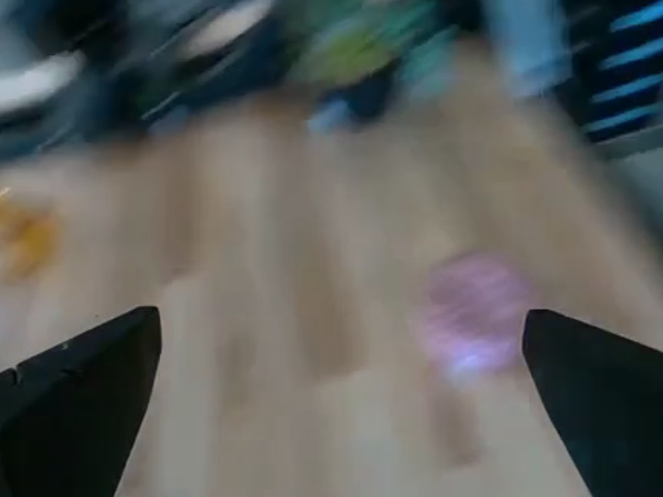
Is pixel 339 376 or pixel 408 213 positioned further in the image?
pixel 408 213

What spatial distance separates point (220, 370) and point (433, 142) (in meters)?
0.245

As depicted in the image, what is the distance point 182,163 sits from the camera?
1.483 ft

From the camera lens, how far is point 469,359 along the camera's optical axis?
0.279 metres

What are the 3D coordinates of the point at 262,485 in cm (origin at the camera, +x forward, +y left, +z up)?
(26.9, 3.8, -13.0)

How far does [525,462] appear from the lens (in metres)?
0.257

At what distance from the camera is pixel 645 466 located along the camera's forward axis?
78 mm

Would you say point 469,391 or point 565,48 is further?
point 565,48

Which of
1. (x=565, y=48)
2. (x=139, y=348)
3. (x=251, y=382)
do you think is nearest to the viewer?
(x=139, y=348)

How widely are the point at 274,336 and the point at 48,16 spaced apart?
322mm

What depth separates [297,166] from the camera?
423 mm

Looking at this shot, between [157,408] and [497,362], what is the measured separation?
20.7 cm

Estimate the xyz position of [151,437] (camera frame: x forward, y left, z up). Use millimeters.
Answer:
(296, 110, -116)

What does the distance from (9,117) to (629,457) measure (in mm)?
632

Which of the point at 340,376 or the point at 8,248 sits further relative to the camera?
the point at 8,248

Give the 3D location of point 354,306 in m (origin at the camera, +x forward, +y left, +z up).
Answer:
(0.330, -0.015, -0.039)

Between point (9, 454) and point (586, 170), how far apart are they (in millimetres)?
389

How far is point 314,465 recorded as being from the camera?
0.893ft

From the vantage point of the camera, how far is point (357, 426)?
0.922 feet

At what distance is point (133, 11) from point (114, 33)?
2.8 centimetres

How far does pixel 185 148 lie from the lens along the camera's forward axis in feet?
1.528

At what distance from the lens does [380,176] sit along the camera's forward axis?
400 millimetres

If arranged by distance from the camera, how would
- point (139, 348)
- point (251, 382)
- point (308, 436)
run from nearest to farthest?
point (139, 348), point (308, 436), point (251, 382)
